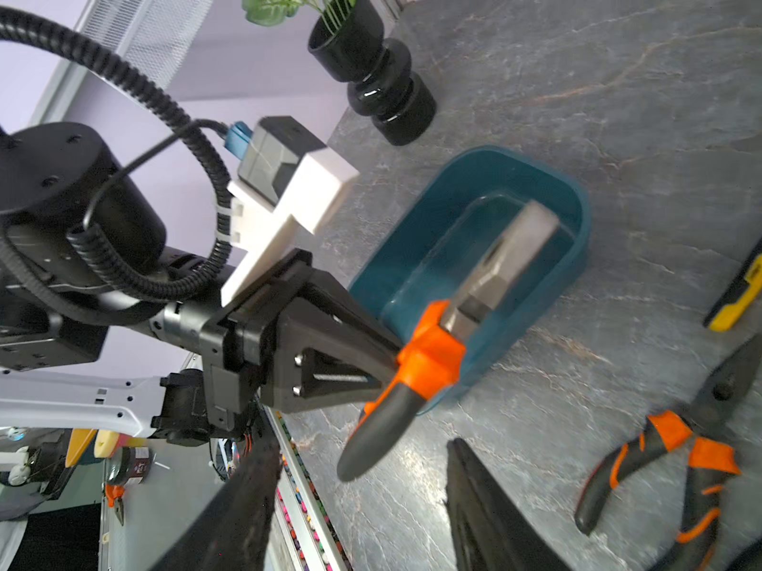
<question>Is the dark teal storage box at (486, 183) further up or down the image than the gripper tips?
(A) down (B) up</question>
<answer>B</answer>
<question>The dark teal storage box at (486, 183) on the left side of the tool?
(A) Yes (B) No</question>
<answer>B</answer>
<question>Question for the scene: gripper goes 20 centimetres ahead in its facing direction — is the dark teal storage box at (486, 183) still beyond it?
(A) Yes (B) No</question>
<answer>A</answer>
